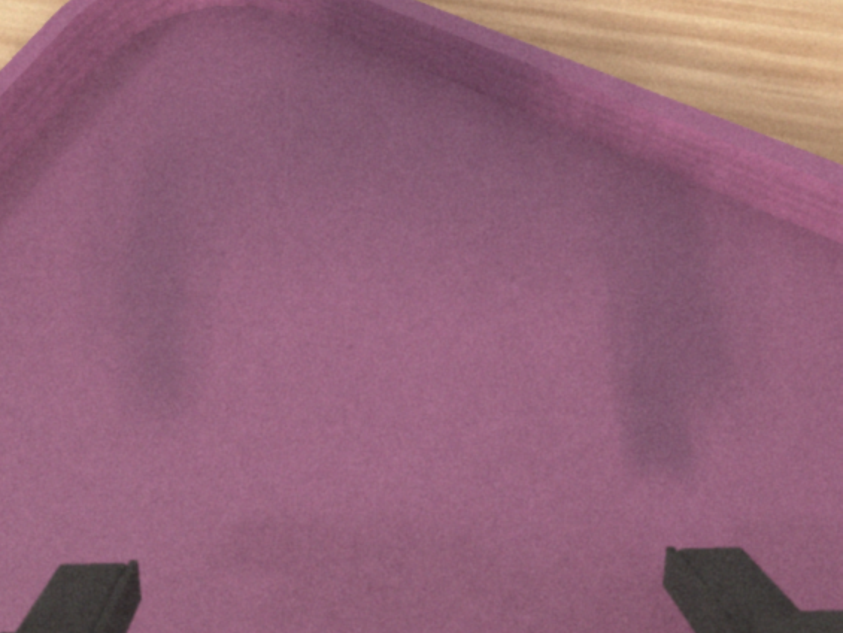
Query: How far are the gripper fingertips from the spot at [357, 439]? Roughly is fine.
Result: about 4 cm
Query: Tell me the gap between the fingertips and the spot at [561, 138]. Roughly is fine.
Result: about 13 cm
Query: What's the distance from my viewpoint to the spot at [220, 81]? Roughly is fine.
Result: about 21 cm
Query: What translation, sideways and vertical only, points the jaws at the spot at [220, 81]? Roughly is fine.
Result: 5 cm to the left, then 10 cm up
